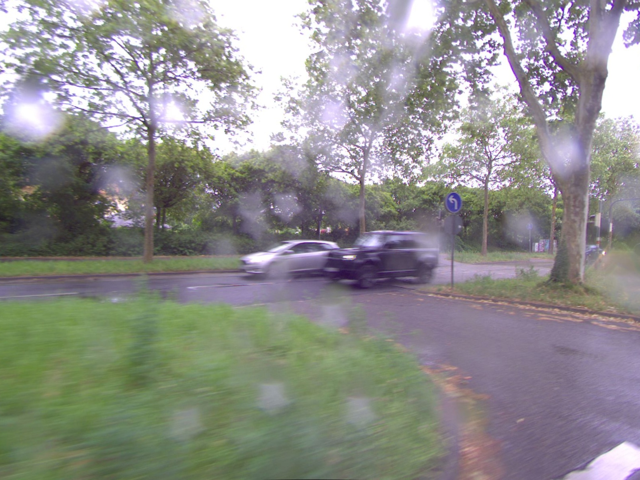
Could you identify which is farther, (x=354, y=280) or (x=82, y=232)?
(x=82, y=232)

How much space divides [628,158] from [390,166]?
84.5 feet

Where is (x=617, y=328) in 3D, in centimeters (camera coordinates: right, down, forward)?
(528, 151, 705)

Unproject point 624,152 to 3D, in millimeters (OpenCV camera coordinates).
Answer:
(28657, -7954, 37507)

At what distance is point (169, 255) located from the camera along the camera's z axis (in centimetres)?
1794

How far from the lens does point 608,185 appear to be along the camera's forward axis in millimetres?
40812

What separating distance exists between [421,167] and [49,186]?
24162 mm

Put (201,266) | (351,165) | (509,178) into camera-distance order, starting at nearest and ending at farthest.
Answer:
(201,266) < (351,165) < (509,178)

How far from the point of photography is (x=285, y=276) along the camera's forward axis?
14870mm

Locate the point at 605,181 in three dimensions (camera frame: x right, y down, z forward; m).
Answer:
(27.88, -5.51, 38.92)

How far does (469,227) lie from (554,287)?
37515 millimetres

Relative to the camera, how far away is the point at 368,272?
45.4 feet

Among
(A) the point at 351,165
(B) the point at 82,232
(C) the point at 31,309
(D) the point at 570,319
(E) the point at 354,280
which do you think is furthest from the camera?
(A) the point at 351,165

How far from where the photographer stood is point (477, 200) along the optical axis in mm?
32225

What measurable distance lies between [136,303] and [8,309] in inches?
57.0

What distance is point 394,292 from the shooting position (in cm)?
1142

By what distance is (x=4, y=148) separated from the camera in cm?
1779

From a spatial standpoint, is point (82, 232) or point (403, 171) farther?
point (403, 171)

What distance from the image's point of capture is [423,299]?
9.98 meters

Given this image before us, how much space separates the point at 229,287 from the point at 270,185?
13.7 m

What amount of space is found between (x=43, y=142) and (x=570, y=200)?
823 inches

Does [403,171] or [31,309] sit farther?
[403,171]

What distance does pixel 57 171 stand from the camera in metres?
19.1
